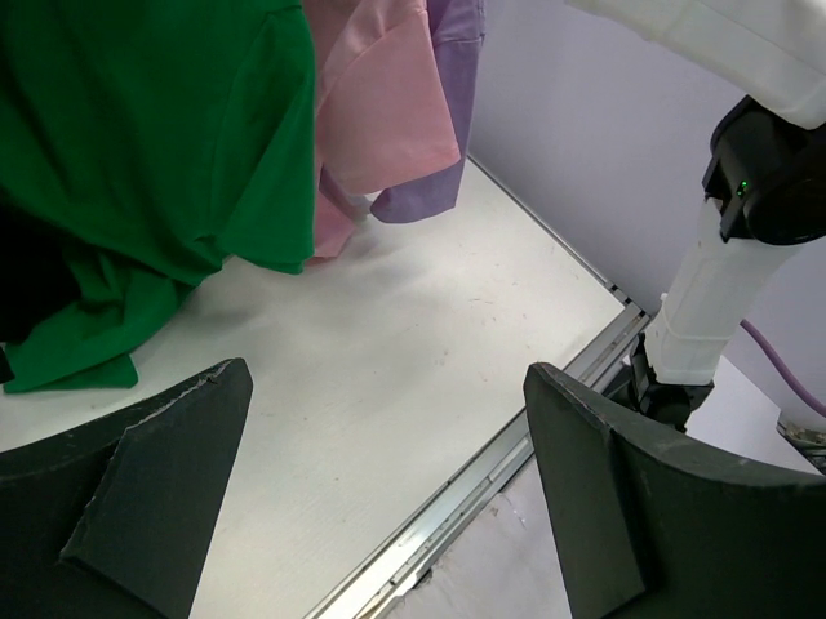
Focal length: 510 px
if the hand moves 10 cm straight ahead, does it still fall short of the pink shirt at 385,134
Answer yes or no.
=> Yes.
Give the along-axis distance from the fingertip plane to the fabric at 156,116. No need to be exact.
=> 27 cm.
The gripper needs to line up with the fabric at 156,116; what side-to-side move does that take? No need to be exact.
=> Left by 18 cm.
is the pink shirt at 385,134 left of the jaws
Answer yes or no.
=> Yes.
